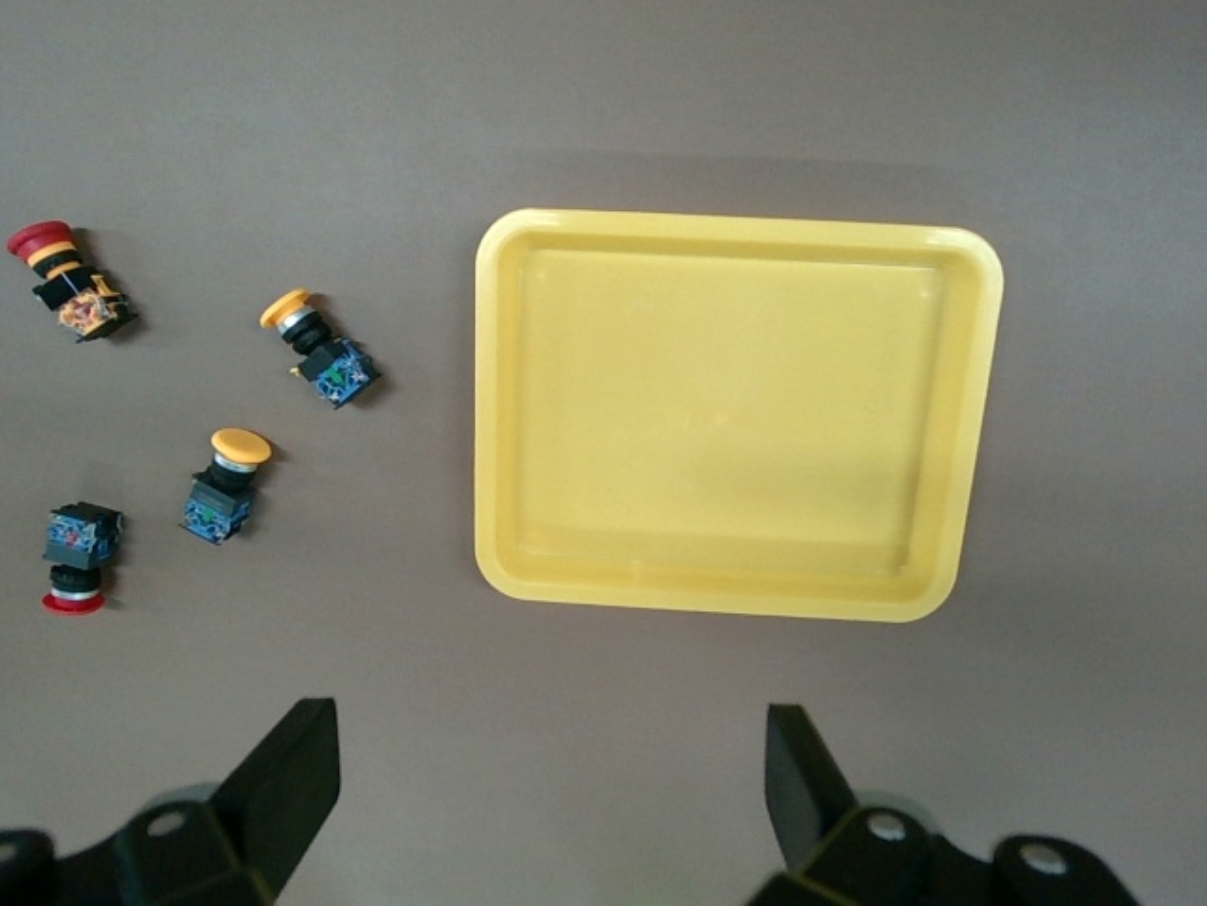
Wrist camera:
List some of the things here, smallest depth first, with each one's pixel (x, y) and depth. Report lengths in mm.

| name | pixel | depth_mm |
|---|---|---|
| small toy figure | [80, 295] | 480 |
| small toy figure | [340, 370] | 488 |
| yellow plastic tray | [677, 412] | 507 |
| small toy figure | [221, 499] | 509 |
| small toy figure | [82, 536] | 522 |

